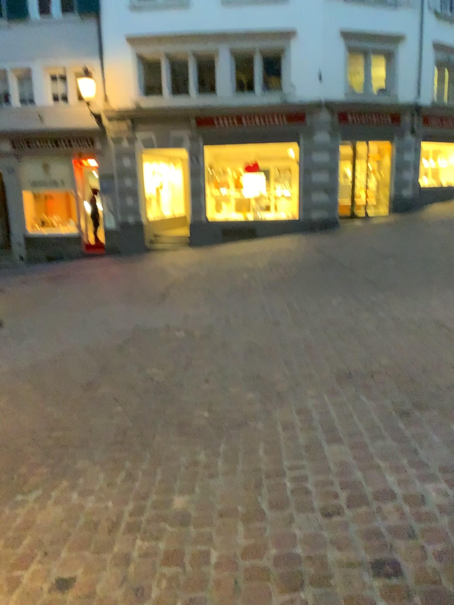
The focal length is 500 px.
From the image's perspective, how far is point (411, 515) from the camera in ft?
6.19

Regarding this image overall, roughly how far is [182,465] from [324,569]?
102cm

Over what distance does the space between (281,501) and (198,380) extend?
5.57 feet

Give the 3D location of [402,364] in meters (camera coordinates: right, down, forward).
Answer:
(1.22, 0.47, 3.47)

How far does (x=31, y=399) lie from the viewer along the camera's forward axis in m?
3.86

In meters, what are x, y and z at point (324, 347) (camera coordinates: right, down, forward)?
(0.80, 0.42, 4.07)

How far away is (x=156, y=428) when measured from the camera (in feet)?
9.97

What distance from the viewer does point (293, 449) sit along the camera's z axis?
2.53 metres

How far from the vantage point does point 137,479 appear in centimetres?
248

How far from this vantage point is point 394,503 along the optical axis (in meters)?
1.97

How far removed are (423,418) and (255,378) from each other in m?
1.28

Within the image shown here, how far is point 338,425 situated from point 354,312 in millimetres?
2430

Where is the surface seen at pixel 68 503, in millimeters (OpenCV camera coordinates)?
(-739, 975, 2352)

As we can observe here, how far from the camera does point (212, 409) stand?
10.5 feet

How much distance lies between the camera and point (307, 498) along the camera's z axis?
2.10 metres

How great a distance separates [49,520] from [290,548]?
1.11 m

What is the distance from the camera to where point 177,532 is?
203 centimetres
